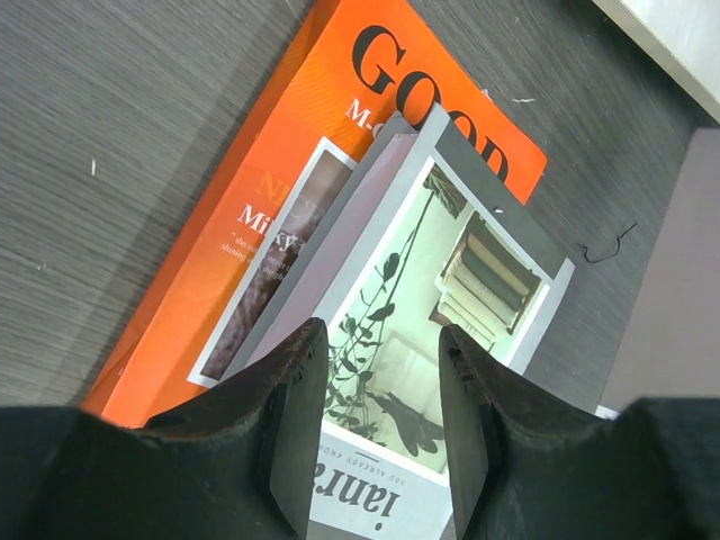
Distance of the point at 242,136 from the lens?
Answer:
Roughly 243 mm.
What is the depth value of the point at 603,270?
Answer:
Roughly 456 mm.
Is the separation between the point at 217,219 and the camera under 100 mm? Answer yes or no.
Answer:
No.
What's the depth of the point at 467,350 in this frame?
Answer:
Roughly 113 mm.
